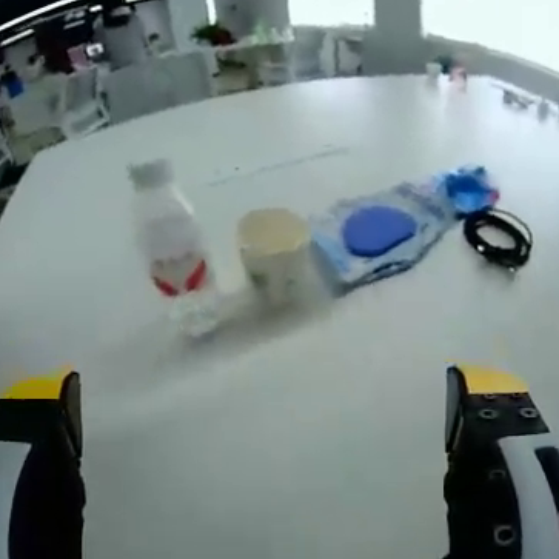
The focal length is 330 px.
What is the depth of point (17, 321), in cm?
33.2
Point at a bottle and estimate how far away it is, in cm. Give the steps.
Location: (168, 233)
Opposite edges: (146, 257), (202, 238)
Span in the image = sqrt((202 - 146)^2 + (257 - 238)^2) = 59 px
Physical span: about 4.6 cm
Distance = focal length * physical span / span in the image = 330 * 4.6 / 59 = 25.7 cm
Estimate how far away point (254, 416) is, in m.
0.24
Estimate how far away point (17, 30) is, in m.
3.67
